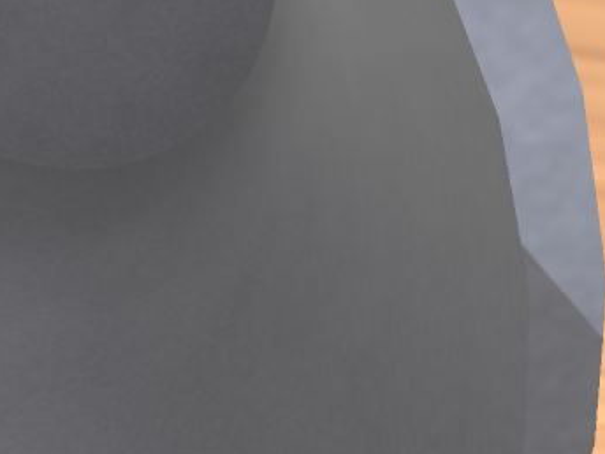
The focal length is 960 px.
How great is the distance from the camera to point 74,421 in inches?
3.81

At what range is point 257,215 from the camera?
0.10 m

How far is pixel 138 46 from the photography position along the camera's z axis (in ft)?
0.43

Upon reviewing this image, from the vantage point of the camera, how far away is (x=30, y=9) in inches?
5.05

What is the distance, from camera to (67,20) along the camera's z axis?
0.13 meters

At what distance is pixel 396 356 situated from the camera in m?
0.06

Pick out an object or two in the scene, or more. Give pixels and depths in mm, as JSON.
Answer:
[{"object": "cup", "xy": [78, 264], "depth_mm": 120}]
